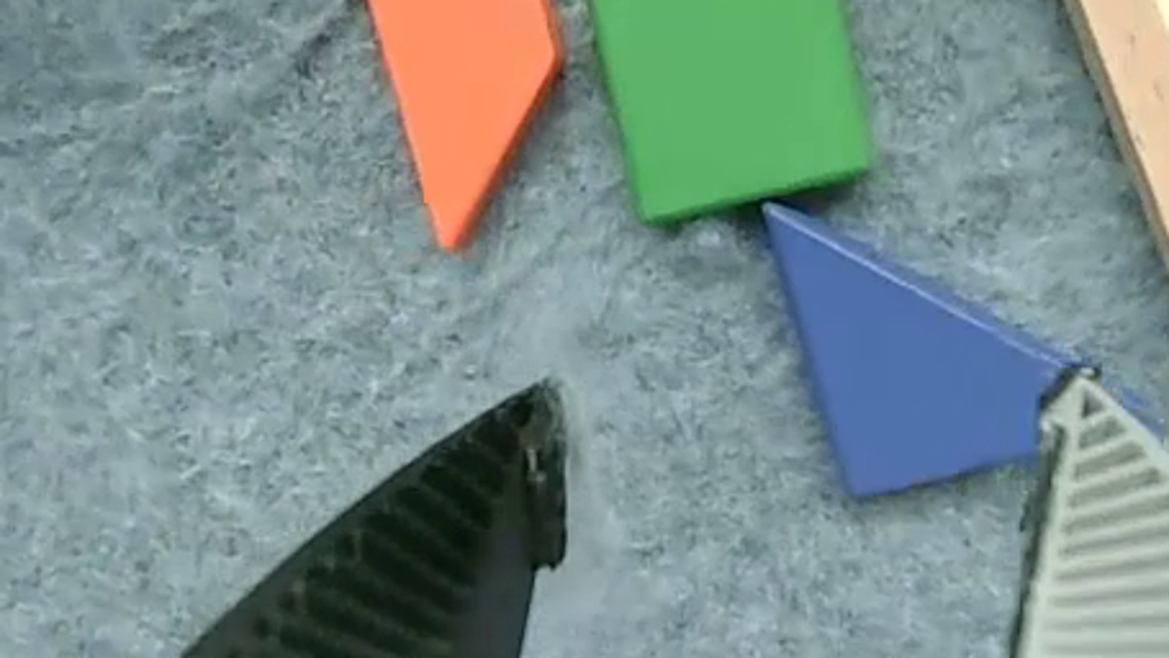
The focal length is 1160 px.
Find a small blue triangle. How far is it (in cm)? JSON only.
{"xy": [928, 386], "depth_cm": 17.3}
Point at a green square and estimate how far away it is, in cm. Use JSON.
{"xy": [728, 65], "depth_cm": 16.7}
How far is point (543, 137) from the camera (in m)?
0.18
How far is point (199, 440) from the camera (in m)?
0.20
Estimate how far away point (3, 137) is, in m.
0.19
